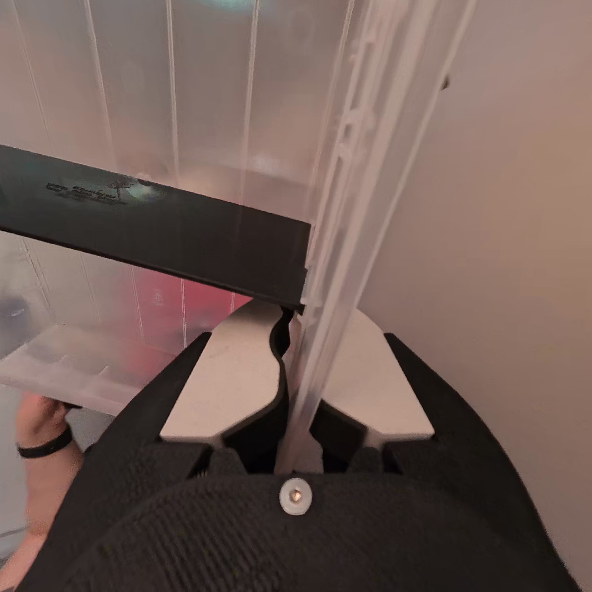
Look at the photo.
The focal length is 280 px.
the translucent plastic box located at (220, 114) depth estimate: 12 centimetres
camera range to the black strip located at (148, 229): 10 centimetres
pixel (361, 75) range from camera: 9 centimetres
